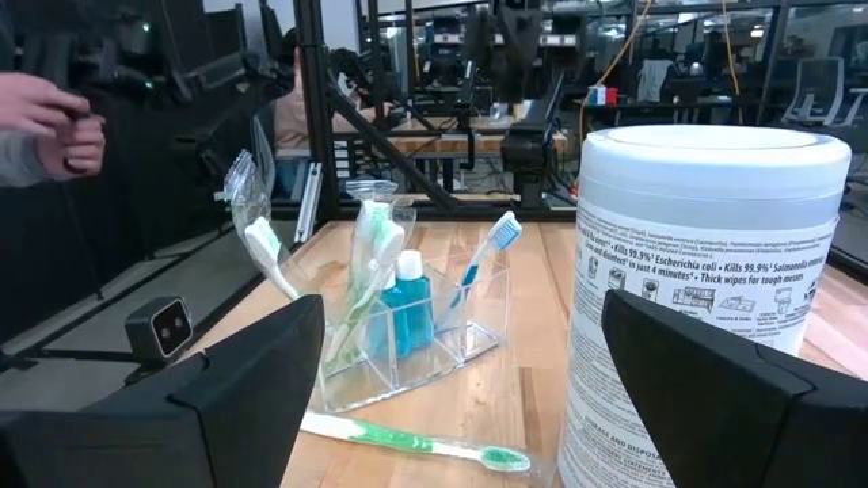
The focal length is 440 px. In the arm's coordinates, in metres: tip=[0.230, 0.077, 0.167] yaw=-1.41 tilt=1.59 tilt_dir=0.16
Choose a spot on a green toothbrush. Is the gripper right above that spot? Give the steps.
Green toothbrush: at (502, 460)
Going straight down, the gripper lands: below the picture
Error right in the picture ≈ 0.024 m
Error up in the picture ≈ 0.133 m
Picture right, in the arm's axes = (cos(yaw), sin(yaw)) = (cos(-1.41), sin(-1.41)) = (0.160, -0.987)
Picture up, in the arm's axes = (-sin(yaw), cos(yaw)) = (0.987, 0.160)
Move = error right · picture right + error up · picture up = 0.024 · (0.160, -0.987) + 0.133 · (0.987, 0.160) = (0.135, -0.002) m
New position = tip + move = (0.230, 0.077) + (0.135, -0.002) = (0.365, 0.075) m
Length of the move = √(0.135² + (-0.002)²) = 0.135 m
Lined up (within 0.02 m)? 0.135 ≥ 0.02, so no
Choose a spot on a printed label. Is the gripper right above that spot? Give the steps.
Printed label: at (734, 277)
Going straight down, the gripper lands: below the picture
Error right in the picture ≈ 0.107 m
Error up in the picture ≈ 0.062 m
Picture right, in the arm's axes = (cos(yaw), sin(yaw)) = (cos(-1.41), sin(-1.41)) = (0.160, -0.987)
Picture up, in the arm's axes = (-sin(yaw), cos(yaw)) = (0.987, 0.160)
Move = error right · picture right + error up · picture up = 0.107 · (0.160, -0.987) + 0.062 · (0.987, 0.160) = (0.078, -0.096) m
New position = tip + move = (0.230, 0.077) + (0.078, -0.096) = (0.308, -0.019) m
Length of the move = √(0.078² + (-0.096)²) = 0.124 m
Lined up (within 0.02 m)? 0.124 ≥ 0.02, so no
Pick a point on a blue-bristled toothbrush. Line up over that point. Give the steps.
Blue-bristled toothbrush: at (505, 232)
Going straight down, the gripper lands: below the picture
Error right in the picture ≈ 0.037 m
Error up in the picture ≈ 0.197 m
Picture right, in the arm's axes = (cos(yaw), sin(yaw)) = (cos(-1.41), sin(-1.41)) = (0.160, -0.987)
Picture up, in the arm's axes = (-sin(yaw), cos(yaw)) = (0.987, 0.160)
Move = error right · picture right + error up · picture up = 0.037 · (0.160, -0.987) + 0.197 · (0.987, 0.160) = (0.200, -0.005) m
New position = tip + move = (0.230, 0.077) + (0.200, -0.005) = (0.430, 0.072) m
Length of the move = √(0.200² + (-0.005)²) = 0.200 m
Lined up before the move (within 0.02 m)? 0.200 ≥ 0.02, so no
